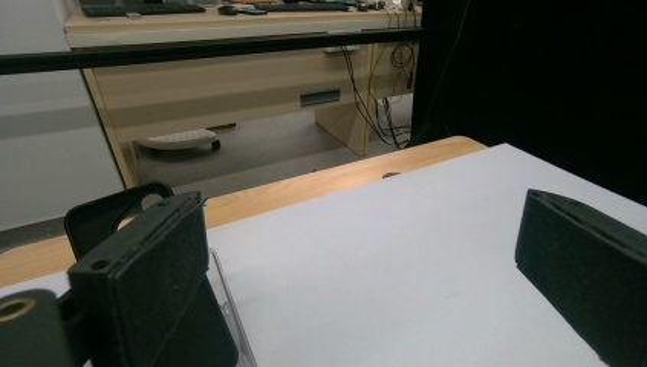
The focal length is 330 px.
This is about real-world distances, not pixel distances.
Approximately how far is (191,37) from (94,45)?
12.07 inches

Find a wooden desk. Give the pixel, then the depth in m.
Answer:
(251,84), 1.432 m

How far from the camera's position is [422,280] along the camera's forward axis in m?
0.355

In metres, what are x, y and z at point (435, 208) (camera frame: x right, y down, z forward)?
(0.157, 0.035, 0.464)

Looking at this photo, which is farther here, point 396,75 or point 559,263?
point 396,75

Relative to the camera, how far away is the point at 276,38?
3.472ft

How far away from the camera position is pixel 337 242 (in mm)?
404

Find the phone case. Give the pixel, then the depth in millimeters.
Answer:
(103, 219), 263 millimeters

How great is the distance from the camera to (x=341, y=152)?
1.967 metres

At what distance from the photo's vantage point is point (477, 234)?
0.418m

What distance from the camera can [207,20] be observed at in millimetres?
1235

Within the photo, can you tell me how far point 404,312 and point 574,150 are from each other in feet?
4.266

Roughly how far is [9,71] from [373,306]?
1.008 metres

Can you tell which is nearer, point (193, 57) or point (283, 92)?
point (193, 57)

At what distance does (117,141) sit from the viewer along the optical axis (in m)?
1.280

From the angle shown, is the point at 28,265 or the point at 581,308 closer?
the point at 581,308

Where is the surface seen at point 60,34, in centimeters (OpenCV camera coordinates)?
(-81.4, -46.2, 102.3)

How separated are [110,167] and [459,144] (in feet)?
4.178

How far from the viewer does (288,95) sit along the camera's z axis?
154.0cm
